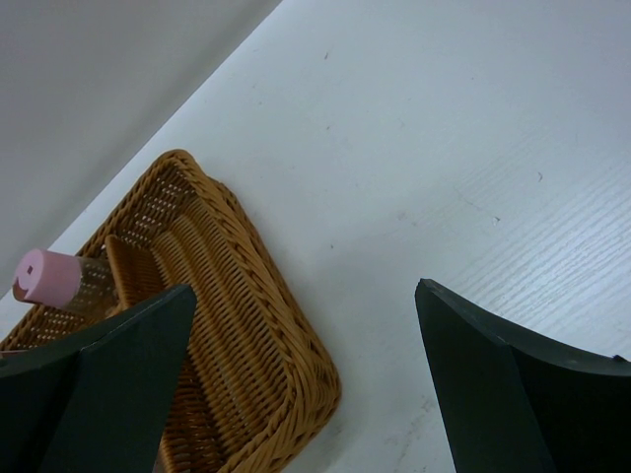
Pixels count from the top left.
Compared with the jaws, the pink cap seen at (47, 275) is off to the left.
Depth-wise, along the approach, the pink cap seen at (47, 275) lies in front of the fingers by 10.5 cm.
